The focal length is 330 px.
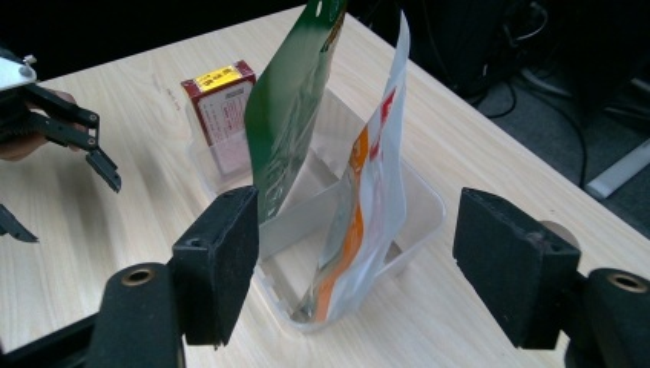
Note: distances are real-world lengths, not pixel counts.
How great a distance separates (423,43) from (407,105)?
116.6 cm

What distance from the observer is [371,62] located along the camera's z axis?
0.513 meters

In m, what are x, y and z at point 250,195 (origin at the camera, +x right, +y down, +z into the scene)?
(-0.020, 0.003, 0.090)

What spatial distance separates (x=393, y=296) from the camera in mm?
302

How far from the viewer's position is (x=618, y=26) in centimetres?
115.0

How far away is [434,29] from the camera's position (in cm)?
139.0

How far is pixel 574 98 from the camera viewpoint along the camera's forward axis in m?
1.496

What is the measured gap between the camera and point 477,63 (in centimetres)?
137.2

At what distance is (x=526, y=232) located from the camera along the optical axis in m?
0.071

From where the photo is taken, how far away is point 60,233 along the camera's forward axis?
13.11 inches

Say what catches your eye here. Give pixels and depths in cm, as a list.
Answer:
- green bag (296, 115): 20.3 cm

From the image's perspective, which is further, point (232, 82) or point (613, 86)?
point (613, 86)

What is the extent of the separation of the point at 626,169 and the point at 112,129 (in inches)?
62.90

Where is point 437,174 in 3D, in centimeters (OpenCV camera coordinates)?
(13.1, -1.1, 38.7)

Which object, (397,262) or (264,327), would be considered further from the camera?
(264,327)

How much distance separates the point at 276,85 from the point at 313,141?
0.799 feet

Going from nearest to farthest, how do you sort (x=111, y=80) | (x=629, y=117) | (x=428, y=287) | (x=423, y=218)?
1. (x=423, y=218)
2. (x=428, y=287)
3. (x=111, y=80)
4. (x=629, y=117)

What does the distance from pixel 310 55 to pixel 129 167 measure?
0.989 ft
